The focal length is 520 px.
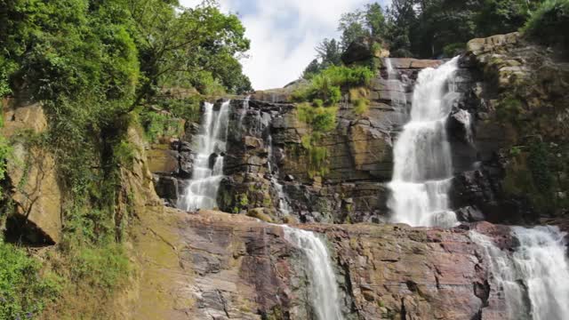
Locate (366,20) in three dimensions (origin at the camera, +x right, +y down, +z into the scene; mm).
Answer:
(9884, -16723, 63094)

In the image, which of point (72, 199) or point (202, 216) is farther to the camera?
point (202, 216)

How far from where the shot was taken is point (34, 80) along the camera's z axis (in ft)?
41.2

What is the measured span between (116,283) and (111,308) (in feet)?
2.05

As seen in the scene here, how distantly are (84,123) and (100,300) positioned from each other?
172 inches

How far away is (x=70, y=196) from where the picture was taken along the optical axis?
12.8 m

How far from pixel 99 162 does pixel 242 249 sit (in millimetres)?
4939

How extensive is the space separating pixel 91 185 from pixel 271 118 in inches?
654

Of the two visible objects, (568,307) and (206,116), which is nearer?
(568,307)

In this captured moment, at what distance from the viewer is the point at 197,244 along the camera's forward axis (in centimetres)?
1559

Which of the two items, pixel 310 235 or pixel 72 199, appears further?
pixel 310 235

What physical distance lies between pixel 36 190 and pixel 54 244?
1.28m

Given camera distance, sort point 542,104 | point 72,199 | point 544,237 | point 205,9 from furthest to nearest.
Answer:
1. point 542,104
2. point 544,237
3. point 205,9
4. point 72,199

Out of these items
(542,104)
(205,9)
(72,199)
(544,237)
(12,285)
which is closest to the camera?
(12,285)

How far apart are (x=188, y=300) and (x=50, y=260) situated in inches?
156

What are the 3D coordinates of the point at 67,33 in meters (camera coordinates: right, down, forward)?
(-5.45, -3.18, 13.17)

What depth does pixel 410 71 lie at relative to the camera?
1270 inches

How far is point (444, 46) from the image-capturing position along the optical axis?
4612 centimetres

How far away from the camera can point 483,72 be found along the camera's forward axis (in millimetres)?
29422

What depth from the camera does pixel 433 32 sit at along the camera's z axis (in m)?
48.7

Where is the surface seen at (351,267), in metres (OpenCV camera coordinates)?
(2.15, 3.43, 16.83)

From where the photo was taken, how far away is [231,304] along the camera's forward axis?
14664mm

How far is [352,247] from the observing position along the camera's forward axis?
56.6 feet
